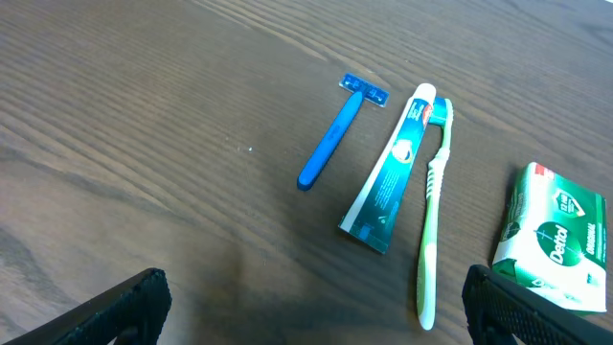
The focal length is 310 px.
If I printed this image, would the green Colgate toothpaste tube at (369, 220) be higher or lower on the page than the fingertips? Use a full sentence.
The green Colgate toothpaste tube at (369, 220) is higher in the image.
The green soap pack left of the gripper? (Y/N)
N
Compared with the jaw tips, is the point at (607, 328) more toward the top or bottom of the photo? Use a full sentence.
The point at (607, 328) is closer to the bottom edge than the jaw tips.
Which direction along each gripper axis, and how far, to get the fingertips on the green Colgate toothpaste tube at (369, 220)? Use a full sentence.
In the end effector's own frame, reaching the green Colgate toothpaste tube at (369, 220) takes a move of 39 millimetres right, 42 millimetres down and 94 millimetres forward.
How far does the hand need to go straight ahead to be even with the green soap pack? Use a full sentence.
In the gripper's forward direction, the gap from the tips to the green soap pack measures 71 millimetres.
